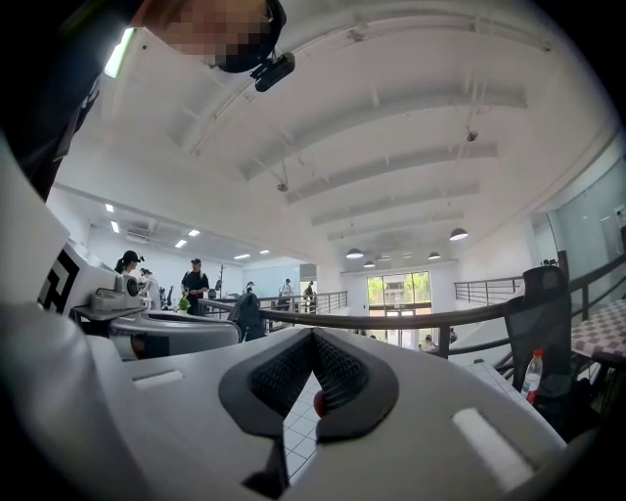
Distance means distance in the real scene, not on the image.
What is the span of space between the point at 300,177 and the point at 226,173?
1.640m

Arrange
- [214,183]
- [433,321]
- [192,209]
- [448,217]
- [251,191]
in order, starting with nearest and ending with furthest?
[433,321] < [192,209] < [214,183] < [251,191] < [448,217]

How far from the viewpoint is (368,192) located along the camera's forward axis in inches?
146.99

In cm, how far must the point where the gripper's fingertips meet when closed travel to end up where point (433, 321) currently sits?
93.2

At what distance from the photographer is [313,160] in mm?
2752

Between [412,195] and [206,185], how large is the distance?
198.60 inches

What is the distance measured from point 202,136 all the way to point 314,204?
321.2 cm

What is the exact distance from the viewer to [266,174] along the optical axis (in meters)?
2.902

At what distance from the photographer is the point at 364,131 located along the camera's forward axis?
206.3 cm

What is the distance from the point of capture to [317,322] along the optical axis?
1001 millimetres

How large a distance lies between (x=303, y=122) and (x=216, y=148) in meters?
1.578

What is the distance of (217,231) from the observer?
7.739 feet

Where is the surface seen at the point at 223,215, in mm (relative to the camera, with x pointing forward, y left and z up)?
(2484, 1686, 712)

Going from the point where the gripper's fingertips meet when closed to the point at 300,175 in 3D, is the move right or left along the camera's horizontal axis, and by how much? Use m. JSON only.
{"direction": "left", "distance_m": 0.283}

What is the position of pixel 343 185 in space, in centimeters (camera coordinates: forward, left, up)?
(330.9, -72.8, 163.2)

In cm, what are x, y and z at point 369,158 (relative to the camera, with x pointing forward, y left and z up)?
(268.5, -117.5, 201.3)

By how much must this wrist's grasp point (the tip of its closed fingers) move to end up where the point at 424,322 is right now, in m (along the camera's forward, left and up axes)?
(0.574, -0.636, -0.338)

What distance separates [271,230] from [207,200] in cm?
162.3

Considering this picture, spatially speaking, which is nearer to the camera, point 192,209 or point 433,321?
point 433,321

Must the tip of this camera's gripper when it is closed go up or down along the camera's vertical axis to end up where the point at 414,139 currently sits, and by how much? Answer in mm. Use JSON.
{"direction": "up", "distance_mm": 2232}

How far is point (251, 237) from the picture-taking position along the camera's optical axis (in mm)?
3027

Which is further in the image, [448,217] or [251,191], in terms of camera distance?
[448,217]

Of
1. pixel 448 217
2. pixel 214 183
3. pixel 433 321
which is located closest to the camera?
pixel 433 321

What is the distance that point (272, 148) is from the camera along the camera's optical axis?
232.3cm

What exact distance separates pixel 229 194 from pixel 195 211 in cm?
82.1

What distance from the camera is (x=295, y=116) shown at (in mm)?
1789
